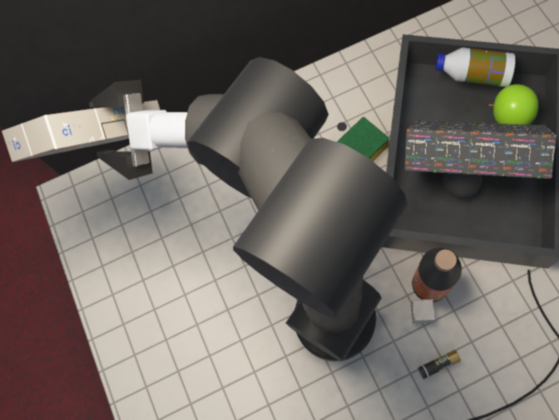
Prompt: What's the range from the camera to the box at pixel (69,131)?
Options: 69 centimeters | 151 centimeters
Response: 69 centimeters

Prompt: I want to know how far the bottle at pixel (478,66) is from the camera.
Options: 48 centimeters | 102 centimeters
Response: 102 centimeters

Prompt: I need to know: is the surface at (23,214) nearer the camera than the surface at (376,264) is?
Options: No | Yes
Response: No

Prompt: I'd like to know the distance between the bottle at pixel (478,66) and the surface at (338,132).
Options: 28 centimeters | 55 centimeters
Response: 28 centimeters

Prompt: Depth reading at the surface at (338,132)?
Options: 474 centimeters | 112 centimeters | 293 centimeters | 181 centimeters
Response: 112 centimeters

Prompt: What distance is the surface at (552,215) from the camera at?
Options: 95 centimeters | 195 centimeters | 47 centimeters
Response: 95 centimeters

